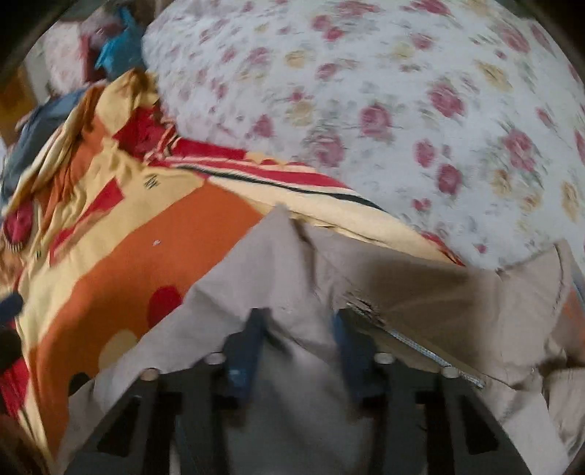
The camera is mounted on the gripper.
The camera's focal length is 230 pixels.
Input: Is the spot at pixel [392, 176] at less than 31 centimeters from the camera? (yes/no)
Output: Yes
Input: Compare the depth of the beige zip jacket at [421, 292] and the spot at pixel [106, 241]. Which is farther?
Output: In terms of distance to the camera, between the beige zip jacket at [421, 292] and the spot at pixel [106, 241] the larger belongs to the spot at pixel [106, 241].
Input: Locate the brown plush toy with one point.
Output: I can't answer that: there isn't a brown plush toy in the photo.
